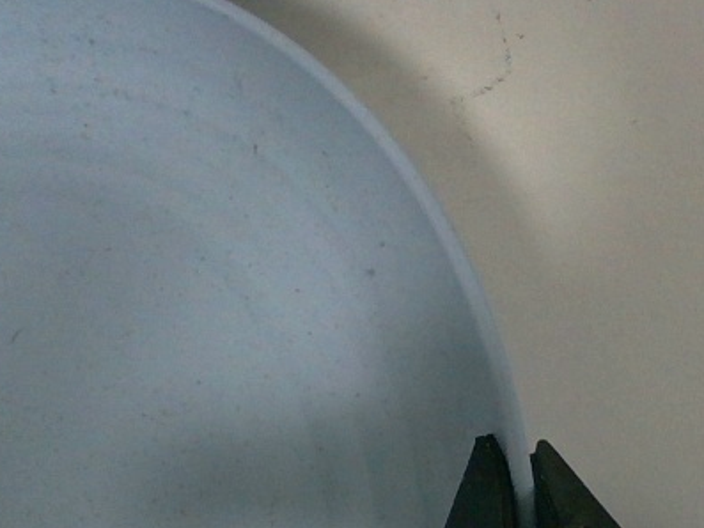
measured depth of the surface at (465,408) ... 0.103 metres
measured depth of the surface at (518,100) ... 0.140 metres
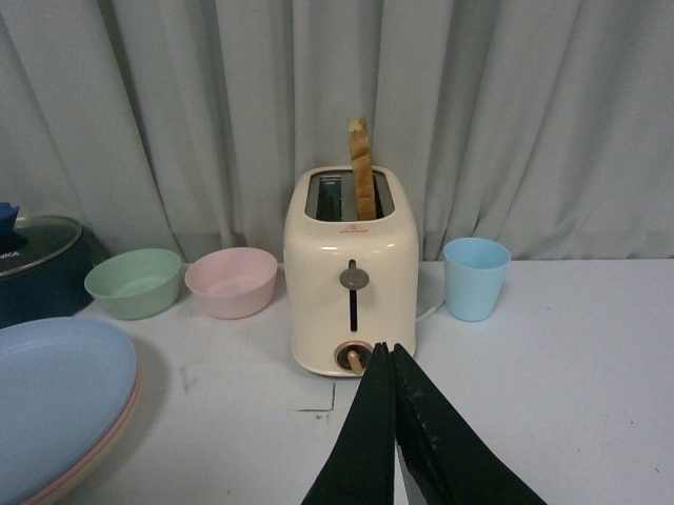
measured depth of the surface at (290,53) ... 0.473 metres
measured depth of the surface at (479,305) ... 0.497 metres
